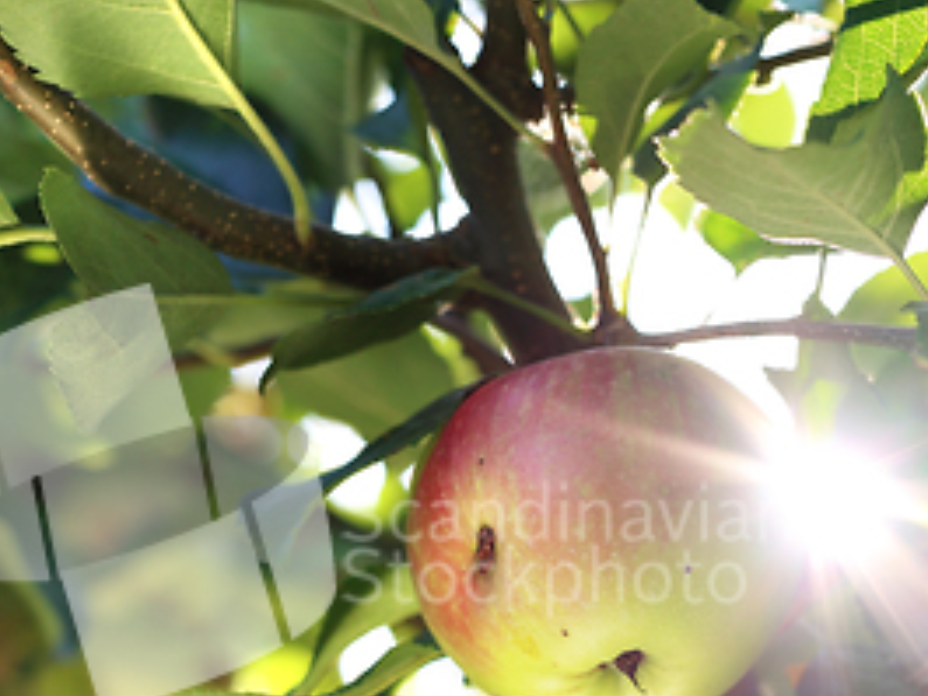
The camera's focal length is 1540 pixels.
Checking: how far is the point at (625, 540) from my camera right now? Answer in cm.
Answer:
27.2 cm
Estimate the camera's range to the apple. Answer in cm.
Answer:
27.2 cm
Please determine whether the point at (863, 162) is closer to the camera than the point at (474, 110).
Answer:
yes
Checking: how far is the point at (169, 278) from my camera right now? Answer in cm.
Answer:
28.0 cm
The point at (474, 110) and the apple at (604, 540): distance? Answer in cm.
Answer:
12.2 cm
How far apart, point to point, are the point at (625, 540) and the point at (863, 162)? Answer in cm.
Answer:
7.5 cm
